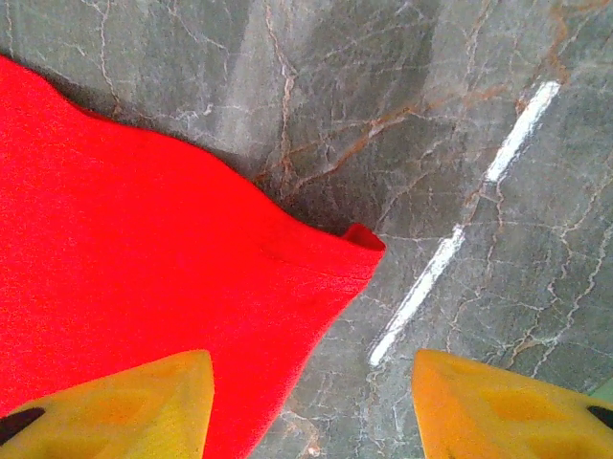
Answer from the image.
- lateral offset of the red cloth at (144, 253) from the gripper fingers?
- 6.2 cm to the left
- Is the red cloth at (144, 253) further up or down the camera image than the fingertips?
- up
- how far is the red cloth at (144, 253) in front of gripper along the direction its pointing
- 5.1 cm
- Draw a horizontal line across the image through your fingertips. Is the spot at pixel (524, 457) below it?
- yes
